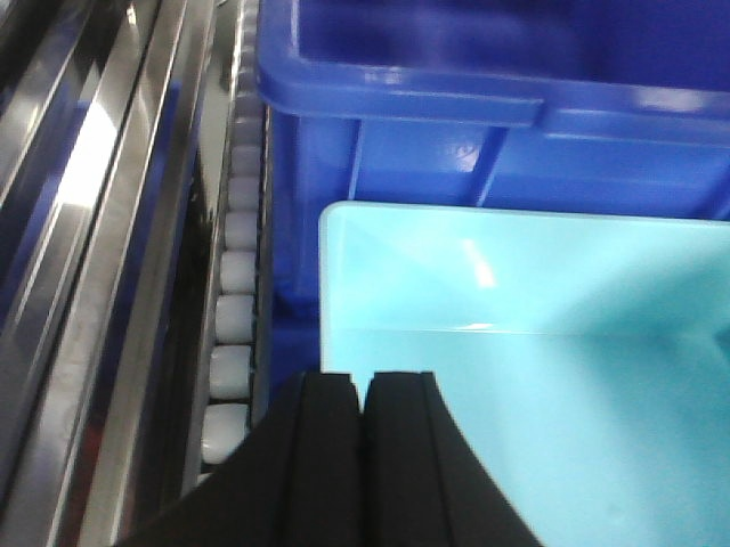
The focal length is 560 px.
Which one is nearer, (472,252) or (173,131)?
(472,252)

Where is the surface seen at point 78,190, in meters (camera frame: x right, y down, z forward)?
(-0.192, -0.038, 0.403)

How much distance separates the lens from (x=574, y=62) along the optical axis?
60.6cm

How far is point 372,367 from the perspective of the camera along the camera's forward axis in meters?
0.34

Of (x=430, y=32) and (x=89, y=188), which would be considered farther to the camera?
(x=430, y=32)

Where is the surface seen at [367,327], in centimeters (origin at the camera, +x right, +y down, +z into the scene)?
(1.2, 5.2, 35.0)

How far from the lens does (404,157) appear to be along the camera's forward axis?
265mm

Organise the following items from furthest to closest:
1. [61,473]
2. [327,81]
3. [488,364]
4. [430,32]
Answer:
[430,32] → [488,364] → [61,473] → [327,81]

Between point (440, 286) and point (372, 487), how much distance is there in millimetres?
246

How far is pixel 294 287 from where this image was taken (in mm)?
370

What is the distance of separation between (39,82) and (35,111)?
45 millimetres

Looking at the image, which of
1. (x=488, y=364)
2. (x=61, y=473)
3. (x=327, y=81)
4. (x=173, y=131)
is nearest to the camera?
(x=327, y=81)

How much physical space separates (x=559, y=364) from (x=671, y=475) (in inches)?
3.22

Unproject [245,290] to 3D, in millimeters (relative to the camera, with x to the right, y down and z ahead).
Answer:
(-67, 30, 367)

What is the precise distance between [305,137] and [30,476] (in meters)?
0.21

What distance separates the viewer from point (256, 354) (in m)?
0.34

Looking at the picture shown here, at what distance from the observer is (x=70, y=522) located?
267mm

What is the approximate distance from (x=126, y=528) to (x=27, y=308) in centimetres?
13.9

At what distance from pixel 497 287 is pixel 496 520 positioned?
26.3 cm

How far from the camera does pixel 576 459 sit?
1.029ft

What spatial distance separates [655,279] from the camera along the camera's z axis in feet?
1.06

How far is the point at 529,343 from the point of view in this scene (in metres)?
0.36

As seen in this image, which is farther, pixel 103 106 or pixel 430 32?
pixel 430 32
